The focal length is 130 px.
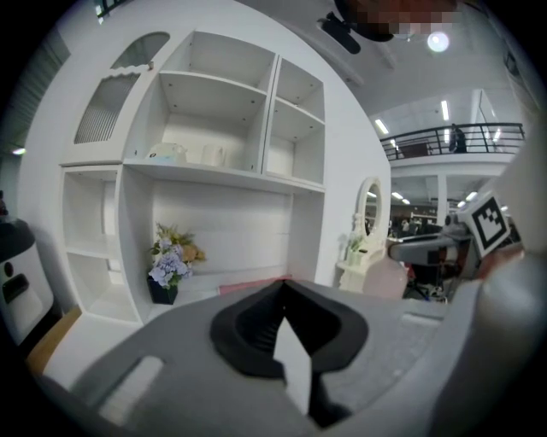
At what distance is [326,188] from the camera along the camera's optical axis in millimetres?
526

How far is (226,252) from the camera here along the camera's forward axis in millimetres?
599

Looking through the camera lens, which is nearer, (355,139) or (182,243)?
(182,243)

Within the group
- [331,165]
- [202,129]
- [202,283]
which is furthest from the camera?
[331,165]

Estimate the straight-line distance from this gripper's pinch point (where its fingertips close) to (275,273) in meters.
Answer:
0.683

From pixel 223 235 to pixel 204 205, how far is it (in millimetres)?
165

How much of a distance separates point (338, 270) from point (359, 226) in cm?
43.9

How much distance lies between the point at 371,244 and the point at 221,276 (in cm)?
141.9

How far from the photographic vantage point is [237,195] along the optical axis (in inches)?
23.73

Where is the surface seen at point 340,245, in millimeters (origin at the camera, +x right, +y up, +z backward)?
(544, -242, -1025)

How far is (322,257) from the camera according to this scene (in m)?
0.921

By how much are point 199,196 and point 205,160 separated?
0.202m

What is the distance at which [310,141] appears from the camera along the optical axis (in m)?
0.578

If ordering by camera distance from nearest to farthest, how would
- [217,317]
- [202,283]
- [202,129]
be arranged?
[217,317], [202,129], [202,283]

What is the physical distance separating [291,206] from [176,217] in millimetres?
592

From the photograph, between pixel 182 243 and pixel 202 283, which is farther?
pixel 202 283

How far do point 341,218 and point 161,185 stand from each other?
3.826ft

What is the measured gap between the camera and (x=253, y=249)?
0.669 m

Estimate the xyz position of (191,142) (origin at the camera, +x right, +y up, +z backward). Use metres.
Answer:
(-0.375, 0.329, -0.456)

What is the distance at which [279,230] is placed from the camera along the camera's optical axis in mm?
731

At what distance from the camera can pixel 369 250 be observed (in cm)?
106.0

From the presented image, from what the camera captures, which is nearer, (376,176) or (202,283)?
(202,283)

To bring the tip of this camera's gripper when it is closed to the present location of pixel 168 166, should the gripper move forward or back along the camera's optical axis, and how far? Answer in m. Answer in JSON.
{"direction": "forward", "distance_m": 0.156}

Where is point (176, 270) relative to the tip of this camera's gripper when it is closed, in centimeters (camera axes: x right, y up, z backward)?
(-34.0, -12.5, -23.6)

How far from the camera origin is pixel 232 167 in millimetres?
558

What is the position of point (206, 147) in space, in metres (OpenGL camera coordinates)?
(-0.243, 0.242, -0.381)

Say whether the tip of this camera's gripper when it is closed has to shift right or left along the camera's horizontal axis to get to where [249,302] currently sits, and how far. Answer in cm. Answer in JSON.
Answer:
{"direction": "left", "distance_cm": 2.4}
